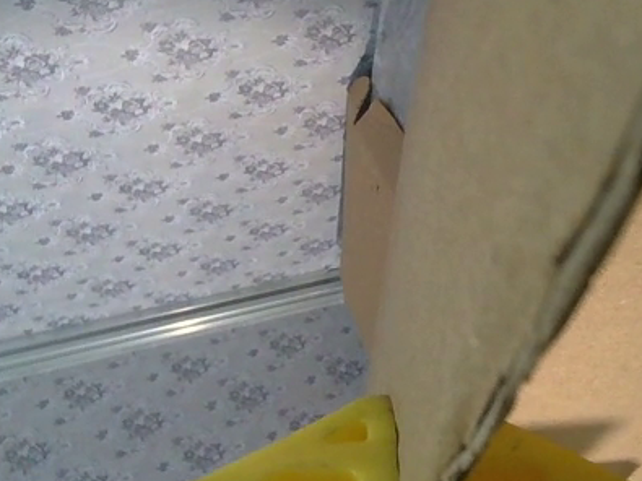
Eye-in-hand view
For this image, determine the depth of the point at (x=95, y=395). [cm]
About 85.0 centimeters
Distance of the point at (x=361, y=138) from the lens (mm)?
About 604 millimeters
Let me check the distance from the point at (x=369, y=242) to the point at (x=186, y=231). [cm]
About 23.5 centimeters
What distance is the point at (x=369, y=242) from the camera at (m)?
About 0.657 meters
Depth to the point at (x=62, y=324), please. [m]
About 0.859 meters
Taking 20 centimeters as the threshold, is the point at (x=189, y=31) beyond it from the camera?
Yes
